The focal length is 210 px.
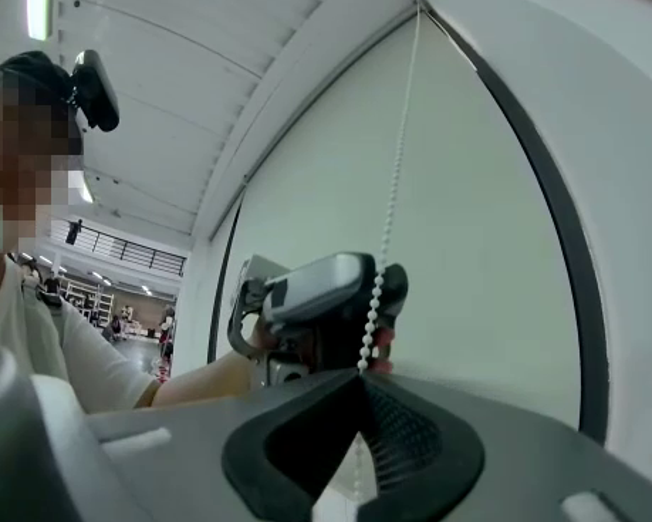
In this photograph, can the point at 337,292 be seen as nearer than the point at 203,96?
Yes

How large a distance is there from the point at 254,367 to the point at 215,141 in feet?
7.643

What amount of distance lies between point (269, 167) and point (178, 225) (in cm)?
304.6

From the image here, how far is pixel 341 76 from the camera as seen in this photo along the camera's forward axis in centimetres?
98.7

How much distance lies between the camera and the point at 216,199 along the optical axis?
2446 mm

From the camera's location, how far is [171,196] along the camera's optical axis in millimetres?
2724

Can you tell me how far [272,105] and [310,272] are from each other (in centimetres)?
163.1

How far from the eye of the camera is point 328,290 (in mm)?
121

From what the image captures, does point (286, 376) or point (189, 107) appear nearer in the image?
point (286, 376)

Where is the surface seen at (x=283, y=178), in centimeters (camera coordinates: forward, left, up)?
(107.7, 22.6, 42.1)

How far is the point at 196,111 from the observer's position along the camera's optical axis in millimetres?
1539

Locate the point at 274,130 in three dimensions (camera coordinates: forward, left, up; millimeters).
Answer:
(1433, 394, 938)

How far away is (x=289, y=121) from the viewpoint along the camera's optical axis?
1.331m

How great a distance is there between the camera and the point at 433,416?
55 mm

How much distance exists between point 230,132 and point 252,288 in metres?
2.093

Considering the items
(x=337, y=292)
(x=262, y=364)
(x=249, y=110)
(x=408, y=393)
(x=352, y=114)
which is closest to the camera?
(x=408, y=393)

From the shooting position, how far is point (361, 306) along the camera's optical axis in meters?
0.118
